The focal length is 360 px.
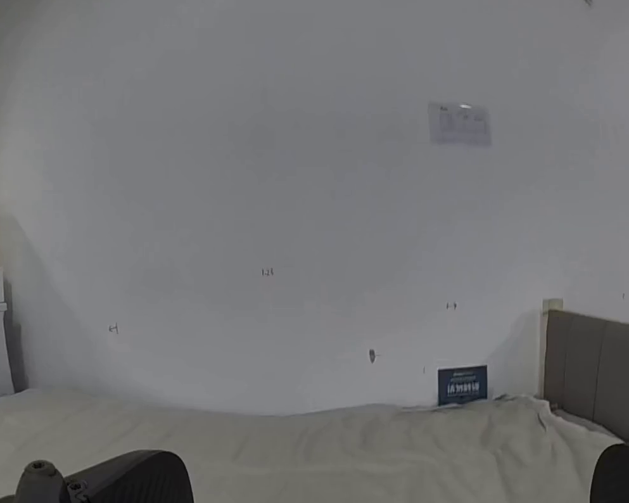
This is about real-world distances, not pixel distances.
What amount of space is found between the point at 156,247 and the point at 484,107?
1291 mm

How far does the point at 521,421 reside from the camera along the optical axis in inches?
30.97

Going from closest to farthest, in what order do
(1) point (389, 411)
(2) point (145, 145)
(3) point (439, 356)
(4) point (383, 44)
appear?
(1) point (389, 411)
(3) point (439, 356)
(4) point (383, 44)
(2) point (145, 145)

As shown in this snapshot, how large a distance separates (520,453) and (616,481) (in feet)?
2.604

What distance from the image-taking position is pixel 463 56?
116.4 cm

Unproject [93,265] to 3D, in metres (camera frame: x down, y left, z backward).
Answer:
(0.040, 0.888, -1.288)

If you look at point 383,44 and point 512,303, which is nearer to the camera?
point 512,303

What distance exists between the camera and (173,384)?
1.219m

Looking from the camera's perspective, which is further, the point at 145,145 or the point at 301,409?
the point at 145,145

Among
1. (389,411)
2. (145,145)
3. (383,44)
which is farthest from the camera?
(145,145)

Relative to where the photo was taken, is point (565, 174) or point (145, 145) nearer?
point (565, 174)

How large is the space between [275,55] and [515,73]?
921 millimetres

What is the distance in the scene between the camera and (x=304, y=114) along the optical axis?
121.5 centimetres

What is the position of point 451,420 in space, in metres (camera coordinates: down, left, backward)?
(0.491, -0.380, -0.908)

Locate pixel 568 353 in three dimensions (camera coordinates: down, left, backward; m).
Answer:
(0.291, -0.712, -0.816)

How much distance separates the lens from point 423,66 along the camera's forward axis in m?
1.178

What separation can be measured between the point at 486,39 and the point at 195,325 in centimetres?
153.4

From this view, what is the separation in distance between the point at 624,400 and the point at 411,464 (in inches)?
20.26

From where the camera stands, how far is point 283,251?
3.929 feet

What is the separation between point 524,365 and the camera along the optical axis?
1.073 metres

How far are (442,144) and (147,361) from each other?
4.332 ft

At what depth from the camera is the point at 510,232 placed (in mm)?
1111

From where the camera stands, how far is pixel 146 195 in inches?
49.96
